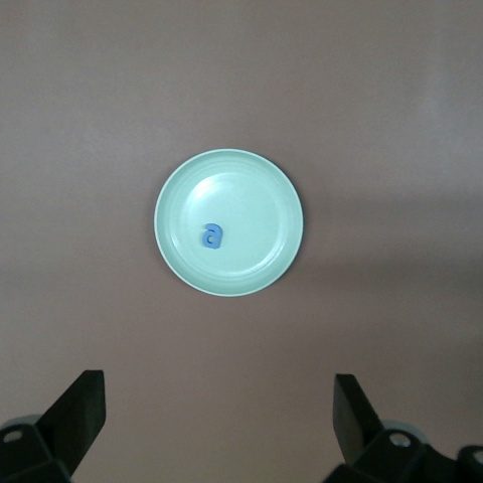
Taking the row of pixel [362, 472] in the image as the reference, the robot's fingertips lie above it.
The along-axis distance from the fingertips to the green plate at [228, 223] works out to 39 centimetres.
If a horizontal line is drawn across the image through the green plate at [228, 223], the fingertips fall below it.
